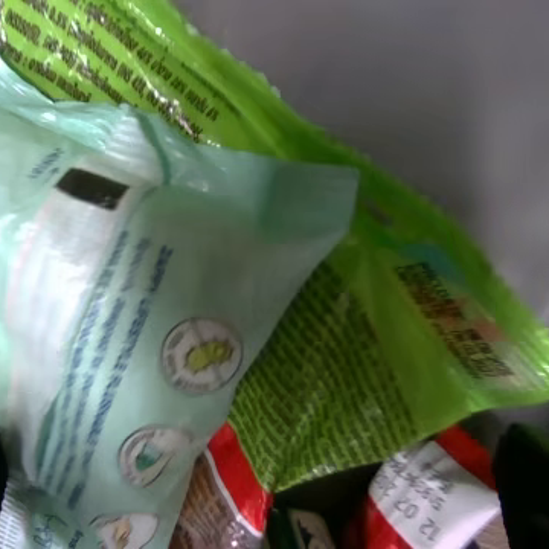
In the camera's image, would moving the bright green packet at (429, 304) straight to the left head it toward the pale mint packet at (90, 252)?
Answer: yes
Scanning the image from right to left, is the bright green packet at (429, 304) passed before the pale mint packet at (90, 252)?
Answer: yes
